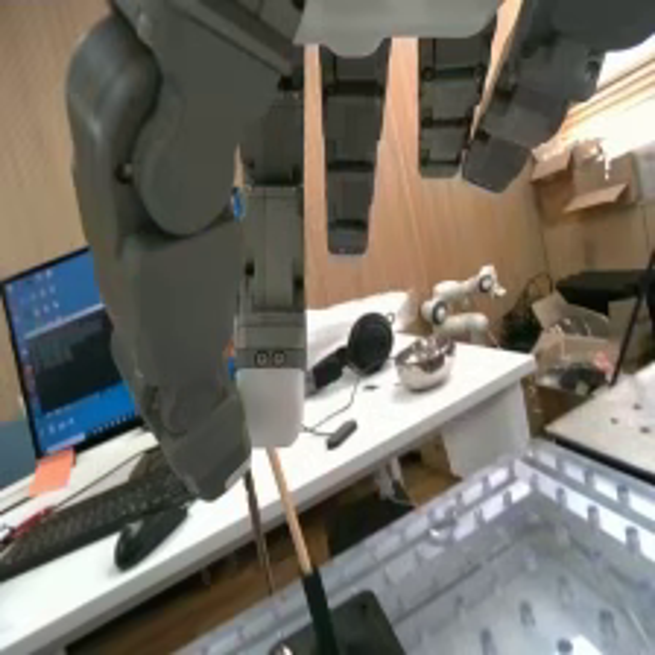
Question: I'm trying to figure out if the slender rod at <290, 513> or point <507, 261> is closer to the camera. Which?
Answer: slender rod at <290, 513>

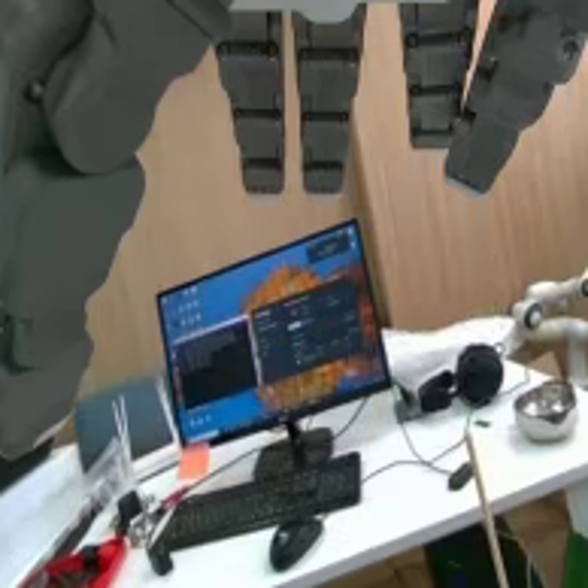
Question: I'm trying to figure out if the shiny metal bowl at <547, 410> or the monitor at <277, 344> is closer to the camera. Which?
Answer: shiny metal bowl

